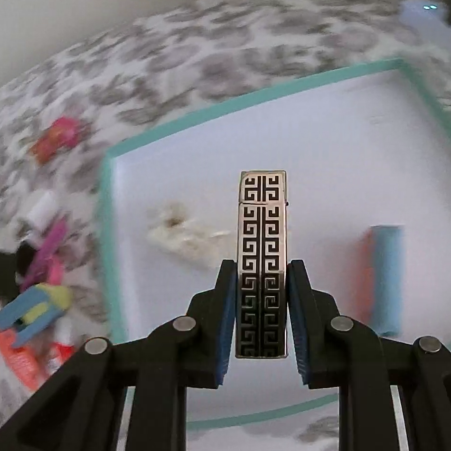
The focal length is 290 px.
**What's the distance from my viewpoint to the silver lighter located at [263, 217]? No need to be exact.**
12 cm

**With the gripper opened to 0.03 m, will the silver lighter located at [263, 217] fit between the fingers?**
Yep

